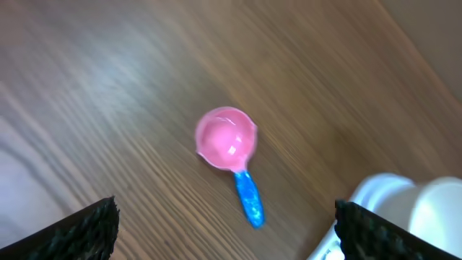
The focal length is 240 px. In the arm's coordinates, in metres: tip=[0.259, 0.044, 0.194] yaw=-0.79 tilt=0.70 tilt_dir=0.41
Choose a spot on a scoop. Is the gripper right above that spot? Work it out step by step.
Scoop: at (227, 127)
Going straight down, the gripper lands at: (180, 186)
Gap right in the image ≈ 0.054 m
Gap up in the image ≈ 0.076 m
Image right, in the arm's axes = (cos(yaw), sin(yaw)) = (cos(-0.79), sin(-0.79)) = (0.704, -0.710)
Image up, in the arm's axes = (-sin(yaw), cos(yaw)) = (0.710, 0.704)
Move = gap right · image right + gap up · image up = 0.054 · (0.704, -0.710) + 0.076 · (0.710, 0.704) = (0.092, 0.015) m
Goal = tip + move = (0.259, 0.044) + (0.092, 0.015) = (0.351, 0.059) m
Distance to move = √(0.092² + 0.015²) = 0.093 m
Lined up (within 0.02 m)? 0.093 ≥ 0.02, so no
